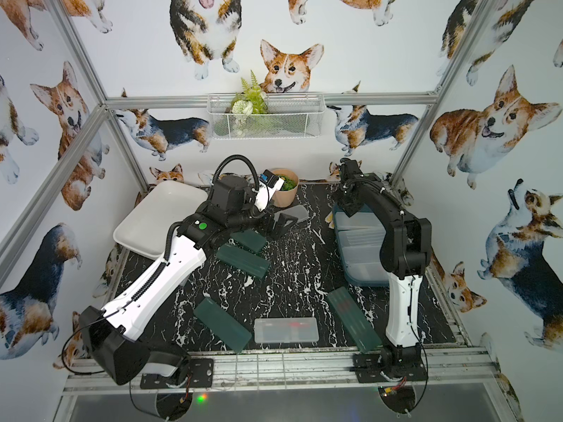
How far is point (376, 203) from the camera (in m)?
0.678
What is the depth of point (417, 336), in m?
0.653
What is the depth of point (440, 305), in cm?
89.0
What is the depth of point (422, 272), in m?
0.613
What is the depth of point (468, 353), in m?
0.799
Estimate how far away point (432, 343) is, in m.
0.806
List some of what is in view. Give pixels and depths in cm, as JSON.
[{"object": "clear pencil case top", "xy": [299, 212], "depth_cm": 113.6}, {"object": "clear case with red pen", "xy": [298, 330], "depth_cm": 82.4}]
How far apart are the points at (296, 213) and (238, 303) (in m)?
0.447
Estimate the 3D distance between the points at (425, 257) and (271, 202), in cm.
38.9
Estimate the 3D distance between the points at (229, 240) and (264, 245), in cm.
14.0
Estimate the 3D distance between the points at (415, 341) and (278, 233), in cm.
44.1
